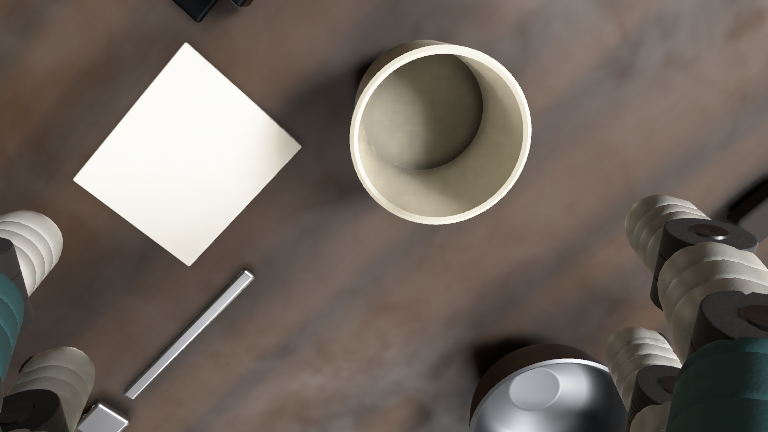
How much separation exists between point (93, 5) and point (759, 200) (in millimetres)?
333

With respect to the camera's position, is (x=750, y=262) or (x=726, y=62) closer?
(x=750, y=262)

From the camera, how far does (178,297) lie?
0.957ft

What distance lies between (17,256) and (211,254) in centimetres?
17.9

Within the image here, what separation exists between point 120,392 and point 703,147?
1.138 ft

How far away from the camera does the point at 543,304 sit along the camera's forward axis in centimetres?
30.5

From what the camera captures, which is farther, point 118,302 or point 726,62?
point 118,302

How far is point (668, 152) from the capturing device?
0.905ft

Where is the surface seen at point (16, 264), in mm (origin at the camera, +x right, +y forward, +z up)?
(-70, 102, -9)

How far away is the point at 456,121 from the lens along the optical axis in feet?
0.847

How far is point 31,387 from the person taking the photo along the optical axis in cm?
12.0

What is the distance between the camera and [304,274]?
0.291 metres

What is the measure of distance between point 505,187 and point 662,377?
3.96 inches

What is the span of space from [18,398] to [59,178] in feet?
0.585

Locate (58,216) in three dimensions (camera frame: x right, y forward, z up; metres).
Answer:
(-0.164, 0.271, 0.000)

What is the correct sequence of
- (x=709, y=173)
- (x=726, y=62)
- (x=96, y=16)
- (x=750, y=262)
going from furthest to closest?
(x=709, y=173), (x=726, y=62), (x=96, y=16), (x=750, y=262)

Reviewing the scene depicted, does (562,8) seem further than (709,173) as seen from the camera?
No

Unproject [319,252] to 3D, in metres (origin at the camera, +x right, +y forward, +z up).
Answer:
(-0.034, 0.286, -0.019)

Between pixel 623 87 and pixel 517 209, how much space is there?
0.078 meters

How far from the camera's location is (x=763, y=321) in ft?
0.241

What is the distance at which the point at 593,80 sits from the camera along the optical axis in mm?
260

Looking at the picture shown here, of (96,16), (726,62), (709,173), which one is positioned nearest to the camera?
(96,16)

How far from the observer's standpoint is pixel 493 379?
282mm
